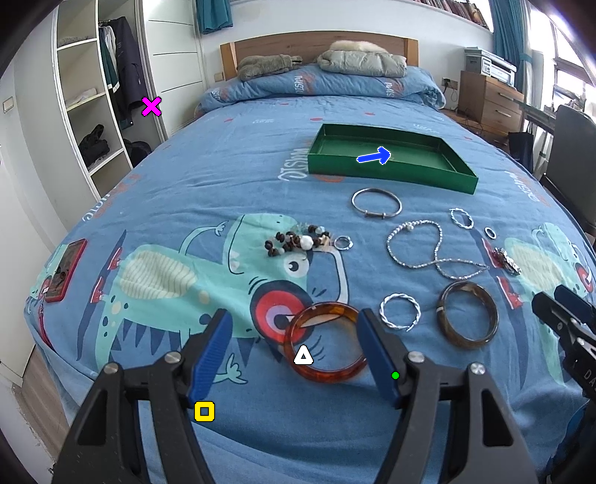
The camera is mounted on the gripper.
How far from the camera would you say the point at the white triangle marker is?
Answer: 7.0 in
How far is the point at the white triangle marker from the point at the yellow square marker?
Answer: 4.1 in
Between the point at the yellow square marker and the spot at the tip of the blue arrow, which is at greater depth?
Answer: The spot at the tip of the blue arrow
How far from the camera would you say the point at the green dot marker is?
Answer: 2.6 in
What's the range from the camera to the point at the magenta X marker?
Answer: 41.0 in
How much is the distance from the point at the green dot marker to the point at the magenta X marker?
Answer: 66.5 in
